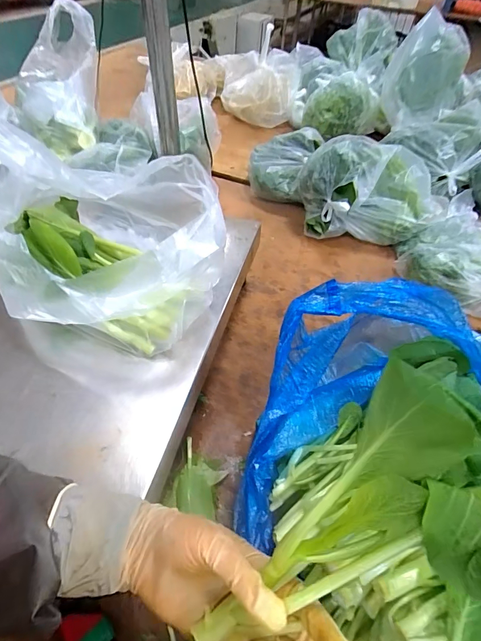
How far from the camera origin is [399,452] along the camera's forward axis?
205 mm

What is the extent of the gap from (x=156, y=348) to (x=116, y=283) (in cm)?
12.3

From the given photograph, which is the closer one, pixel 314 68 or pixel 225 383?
pixel 225 383

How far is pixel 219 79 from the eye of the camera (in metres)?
1.560

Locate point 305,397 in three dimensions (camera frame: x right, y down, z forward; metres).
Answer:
(0.076, 0.091, 0.424)

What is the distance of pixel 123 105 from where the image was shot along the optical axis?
1.566 meters

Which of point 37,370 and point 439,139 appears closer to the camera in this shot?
point 37,370

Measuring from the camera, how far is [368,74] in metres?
1.280

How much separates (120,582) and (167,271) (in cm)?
26.1

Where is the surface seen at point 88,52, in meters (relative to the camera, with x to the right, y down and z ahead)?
(-0.475, -0.837, 1.126)

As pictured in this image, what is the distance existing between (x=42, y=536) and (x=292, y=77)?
164.3cm

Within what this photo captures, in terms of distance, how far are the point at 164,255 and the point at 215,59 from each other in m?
1.608

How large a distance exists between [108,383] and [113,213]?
0.288 meters

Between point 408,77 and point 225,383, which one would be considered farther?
point 408,77

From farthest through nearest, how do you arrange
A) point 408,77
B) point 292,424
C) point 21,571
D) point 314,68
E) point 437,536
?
point 314,68 → point 408,77 → point 292,424 → point 21,571 → point 437,536

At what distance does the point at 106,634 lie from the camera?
0.373 meters

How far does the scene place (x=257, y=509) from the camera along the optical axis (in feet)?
1.209

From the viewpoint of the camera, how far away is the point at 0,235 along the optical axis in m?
0.410

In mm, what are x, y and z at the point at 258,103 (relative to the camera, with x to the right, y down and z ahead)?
(68, -804, 1333)

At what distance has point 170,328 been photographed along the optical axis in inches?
17.80

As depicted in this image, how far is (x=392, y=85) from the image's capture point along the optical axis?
110.2 cm

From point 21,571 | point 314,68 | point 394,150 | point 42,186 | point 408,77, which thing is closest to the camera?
point 21,571

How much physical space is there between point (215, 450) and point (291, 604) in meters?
0.322
